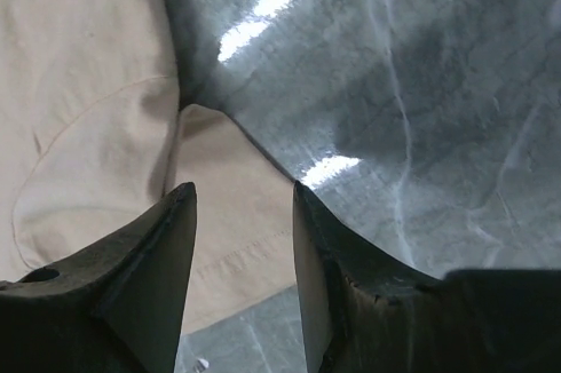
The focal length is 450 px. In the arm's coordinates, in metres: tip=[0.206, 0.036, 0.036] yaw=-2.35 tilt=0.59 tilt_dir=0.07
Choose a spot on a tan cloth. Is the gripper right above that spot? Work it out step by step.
Tan cloth: pixel (32, 85)
Where the gripper would land: (279, 156)
Gap right in the image ≈ -0.131 m
Gap up in the image ≈ 0.007 m
Image right, in the arm's axes = (cos(yaw), sin(yaw)) = (cos(-2.35), sin(-2.35)) = (-0.703, -0.711)
Image up, in the arm's axes = (-sin(yaw), cos(yaw)) = (0.711, -0.703)
Move = gap right × image right + gap up × image up = -0.131 × (-0.703, -0.711) + 0.007 × (0.711, -0.703) = (0.097, 0.088) m
New position = tip + move = (0.206, 0.036) + (0.097, 0.088) = (0.303, 0.124) m
Distance to move = √(0.097² + 0.088²) = 0.131 m
Lined up (within 0.02 m)? 0.131 ≥ 0.02, so no
